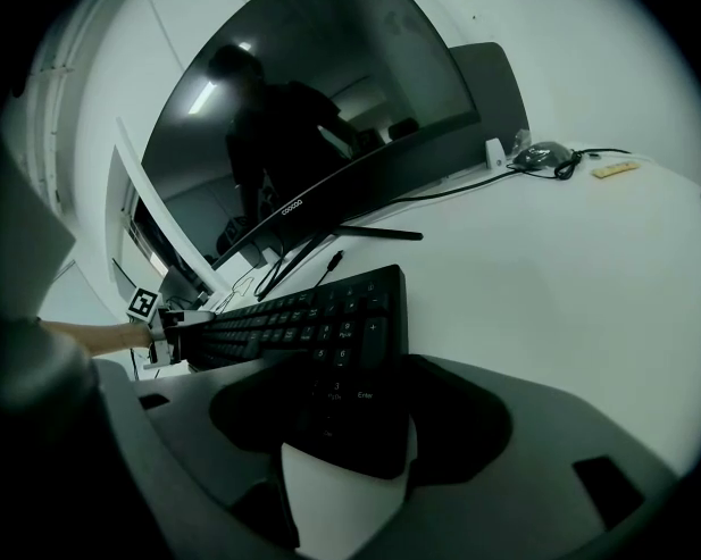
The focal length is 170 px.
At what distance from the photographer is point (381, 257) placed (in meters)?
0.226

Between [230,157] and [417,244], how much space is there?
33.0cm

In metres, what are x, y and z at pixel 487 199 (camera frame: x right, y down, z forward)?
(0.194, -0.112, 0.189)

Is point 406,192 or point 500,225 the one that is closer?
point 500,225

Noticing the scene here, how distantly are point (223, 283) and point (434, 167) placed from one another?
0.923m

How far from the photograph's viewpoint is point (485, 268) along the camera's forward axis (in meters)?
0.126

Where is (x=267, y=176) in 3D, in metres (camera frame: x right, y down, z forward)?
(-0.135, -0.165, 0.236)

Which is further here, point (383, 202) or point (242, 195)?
point (383, 202)

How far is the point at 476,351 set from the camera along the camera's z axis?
91 millimetres

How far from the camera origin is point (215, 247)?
1.119 feet

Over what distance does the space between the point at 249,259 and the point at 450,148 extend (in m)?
0.586

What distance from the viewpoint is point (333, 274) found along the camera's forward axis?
0.847ft

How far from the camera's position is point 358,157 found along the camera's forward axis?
0.677 feet

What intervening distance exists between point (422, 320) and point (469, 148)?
14.13 inches

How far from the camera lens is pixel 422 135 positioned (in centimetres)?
17.4

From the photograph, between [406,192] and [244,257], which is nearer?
[406,192]

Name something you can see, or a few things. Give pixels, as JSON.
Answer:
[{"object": "keyboard", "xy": [333, 337]}]

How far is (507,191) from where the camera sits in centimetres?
17.7
